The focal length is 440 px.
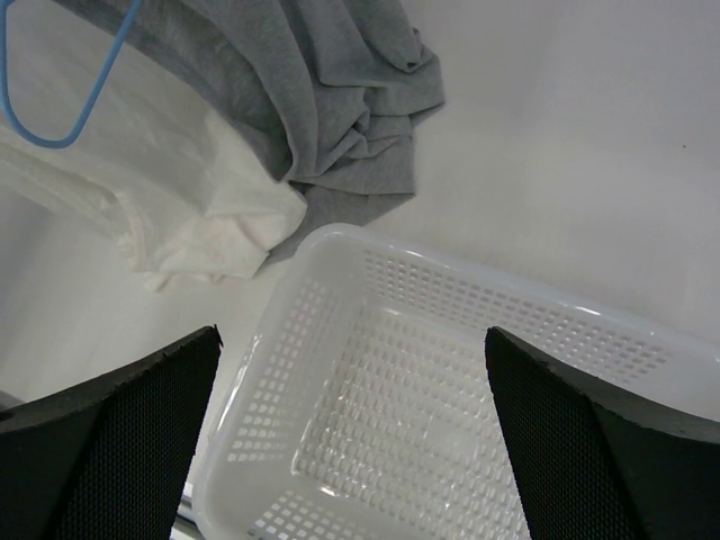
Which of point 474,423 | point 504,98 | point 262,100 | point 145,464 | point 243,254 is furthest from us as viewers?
point 504,98

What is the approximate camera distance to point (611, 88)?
18.91 inches

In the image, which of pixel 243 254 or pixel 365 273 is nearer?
pixel 365 273

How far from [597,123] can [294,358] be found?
40.3cm

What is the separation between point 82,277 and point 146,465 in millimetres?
512

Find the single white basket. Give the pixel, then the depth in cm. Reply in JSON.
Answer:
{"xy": [473, 273], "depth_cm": 33.7}

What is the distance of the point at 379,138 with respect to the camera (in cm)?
48.1

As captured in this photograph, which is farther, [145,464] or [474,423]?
[474,423]

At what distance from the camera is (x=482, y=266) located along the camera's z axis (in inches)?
13.46

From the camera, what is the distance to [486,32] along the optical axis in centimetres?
52.6

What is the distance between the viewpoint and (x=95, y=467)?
78 mm

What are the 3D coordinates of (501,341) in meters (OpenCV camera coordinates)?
(0.043, 0.021, 0.134)

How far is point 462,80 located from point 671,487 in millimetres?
524

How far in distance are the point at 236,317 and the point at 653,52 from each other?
54.5cm

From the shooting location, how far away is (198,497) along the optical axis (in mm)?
327

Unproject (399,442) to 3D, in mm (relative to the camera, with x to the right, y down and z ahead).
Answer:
(37, 158, 411)

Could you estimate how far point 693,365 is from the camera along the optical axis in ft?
1.01

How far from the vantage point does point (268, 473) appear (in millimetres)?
392
